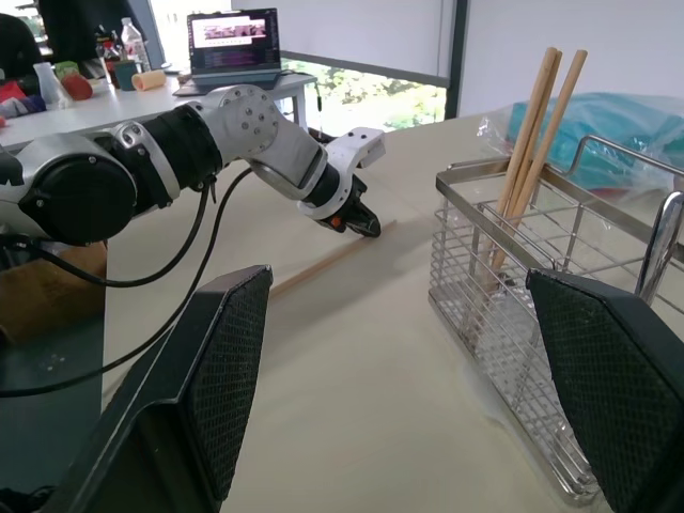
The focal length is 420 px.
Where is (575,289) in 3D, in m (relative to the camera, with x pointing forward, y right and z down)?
(0.080, 0.046, 0.006)

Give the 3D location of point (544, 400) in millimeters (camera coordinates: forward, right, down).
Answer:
(292, 144, 101)

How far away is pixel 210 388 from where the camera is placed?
0.209 ft

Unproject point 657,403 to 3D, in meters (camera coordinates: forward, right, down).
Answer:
(0.059, 0.045, 0.021)

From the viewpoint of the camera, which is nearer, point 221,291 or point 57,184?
point 221,291

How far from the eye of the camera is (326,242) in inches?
19.77

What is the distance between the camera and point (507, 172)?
329 mm

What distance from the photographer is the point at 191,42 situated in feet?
4.655

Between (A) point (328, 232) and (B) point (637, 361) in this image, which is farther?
(A) point (328, 232)

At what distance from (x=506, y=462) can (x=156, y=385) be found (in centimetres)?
27.5

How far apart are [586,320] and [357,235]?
435 mm

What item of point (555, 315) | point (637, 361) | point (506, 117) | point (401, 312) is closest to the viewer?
point (637, 361)

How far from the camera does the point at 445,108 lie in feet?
3.982

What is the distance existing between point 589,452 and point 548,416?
9.20 inches

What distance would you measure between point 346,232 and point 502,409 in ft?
0.919

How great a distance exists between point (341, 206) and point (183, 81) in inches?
48.27

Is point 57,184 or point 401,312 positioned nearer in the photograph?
point 57,184

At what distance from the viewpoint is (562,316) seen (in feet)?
0.279

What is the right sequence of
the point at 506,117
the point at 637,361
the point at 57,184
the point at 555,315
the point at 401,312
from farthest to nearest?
1. the point at 506,117
2. the point at 401,312
3. the point at 57,184
4. the point at 555,315
5. the point at 637,361

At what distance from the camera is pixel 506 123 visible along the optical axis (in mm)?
633

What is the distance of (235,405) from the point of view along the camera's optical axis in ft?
0.242

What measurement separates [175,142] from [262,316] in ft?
0.838

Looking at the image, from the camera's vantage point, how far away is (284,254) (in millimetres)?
483
